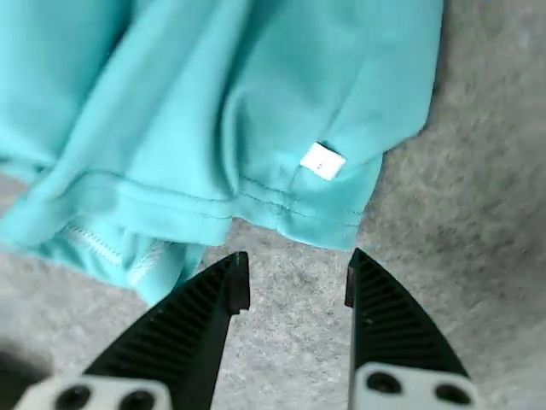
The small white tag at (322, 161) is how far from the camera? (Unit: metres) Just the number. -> 0.166
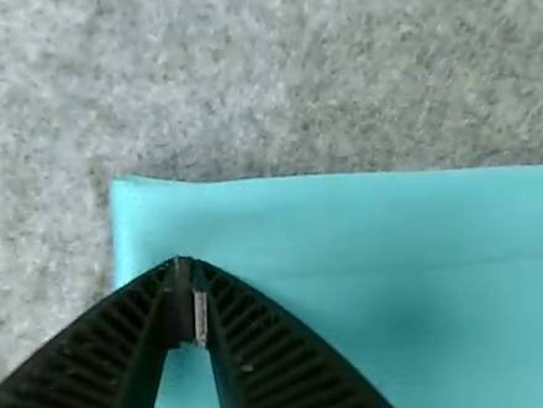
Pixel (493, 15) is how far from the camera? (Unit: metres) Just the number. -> 0.126
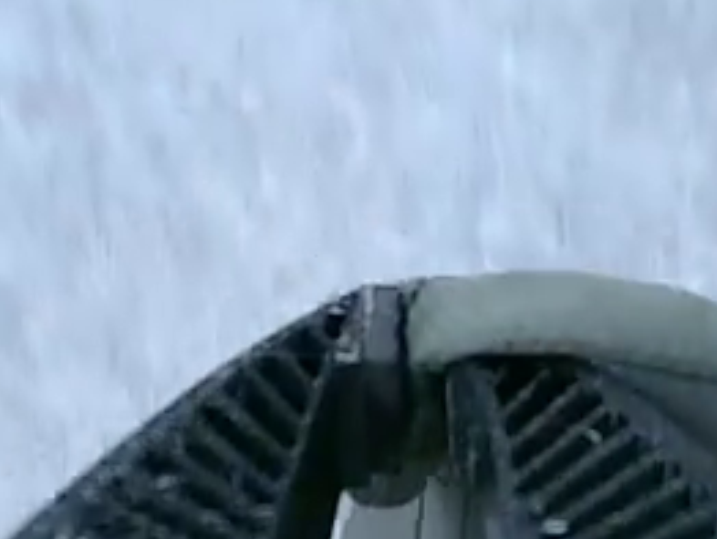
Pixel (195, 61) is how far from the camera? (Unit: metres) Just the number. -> 0.347
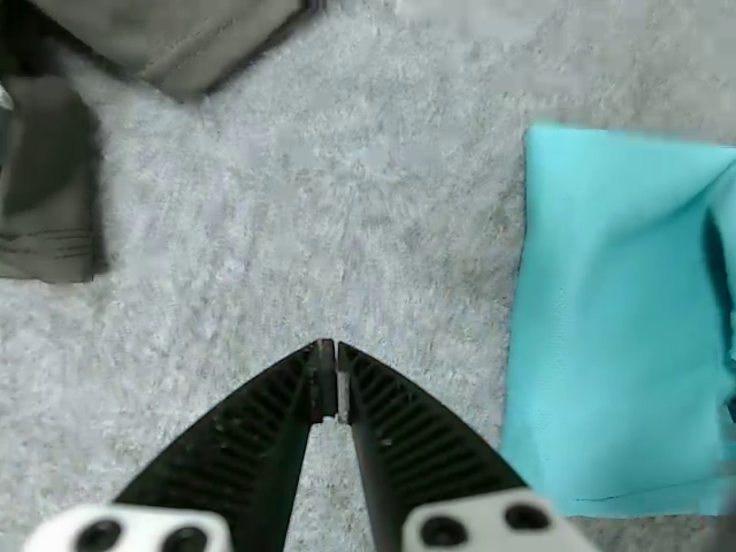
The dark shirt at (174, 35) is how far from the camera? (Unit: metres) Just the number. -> 0.178
